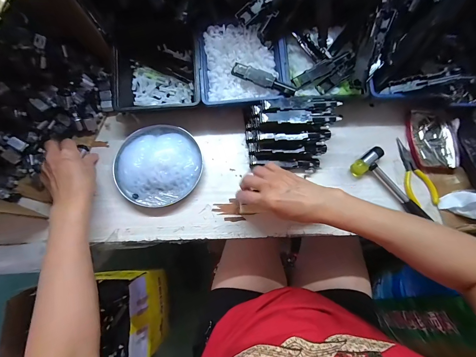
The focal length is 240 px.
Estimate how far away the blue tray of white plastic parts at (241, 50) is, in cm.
41.6
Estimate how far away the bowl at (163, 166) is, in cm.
39.7
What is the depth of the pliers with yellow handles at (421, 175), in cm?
41.9
